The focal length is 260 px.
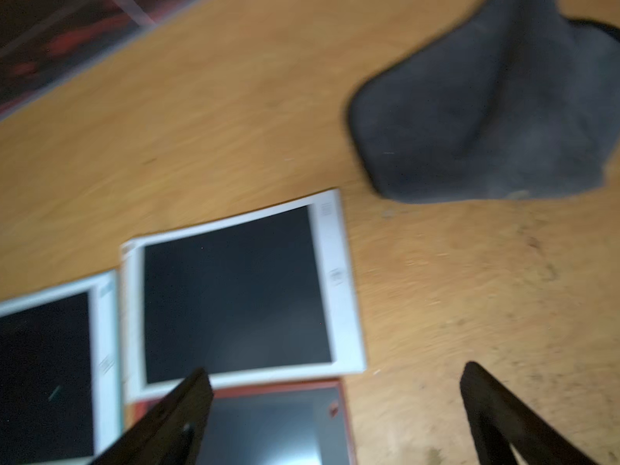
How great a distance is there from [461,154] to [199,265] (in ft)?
0.87

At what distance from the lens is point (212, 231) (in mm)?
281

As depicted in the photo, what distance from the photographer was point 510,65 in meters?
0.20

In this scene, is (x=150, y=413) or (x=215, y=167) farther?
(x=215, y=167)

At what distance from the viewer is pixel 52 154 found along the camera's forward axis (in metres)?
0.37

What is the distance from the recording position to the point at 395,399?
21.1 centimetres

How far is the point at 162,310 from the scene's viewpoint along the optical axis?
11.14 inches

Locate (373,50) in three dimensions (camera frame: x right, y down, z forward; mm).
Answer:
(67, -175, 265)

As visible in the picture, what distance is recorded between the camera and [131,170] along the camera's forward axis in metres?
0.33

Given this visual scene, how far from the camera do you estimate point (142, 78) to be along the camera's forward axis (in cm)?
35.0

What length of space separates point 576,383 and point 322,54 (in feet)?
1.15

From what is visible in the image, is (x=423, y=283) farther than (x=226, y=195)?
No

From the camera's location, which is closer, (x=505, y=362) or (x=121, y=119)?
(x=505, y=362)

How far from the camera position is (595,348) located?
17.9cm

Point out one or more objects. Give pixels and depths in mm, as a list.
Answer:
- grey cloth [496, 112]: 195 mm
- white tablet [235, 293]: 263 mm

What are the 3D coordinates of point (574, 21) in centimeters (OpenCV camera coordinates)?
(21.9, -16.2, 20.1)

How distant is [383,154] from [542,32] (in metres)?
0.14

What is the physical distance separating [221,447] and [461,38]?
40.4 centimetres
